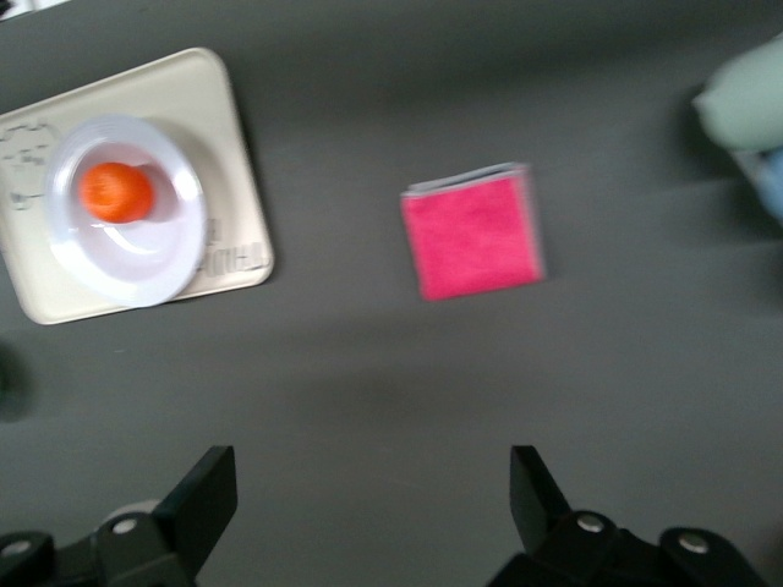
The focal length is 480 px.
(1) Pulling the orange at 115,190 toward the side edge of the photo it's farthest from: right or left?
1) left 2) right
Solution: 2) right
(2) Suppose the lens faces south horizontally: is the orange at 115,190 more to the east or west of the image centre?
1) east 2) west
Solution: 1) east
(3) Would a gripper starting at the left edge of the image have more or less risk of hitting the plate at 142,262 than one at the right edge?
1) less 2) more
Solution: 2) more
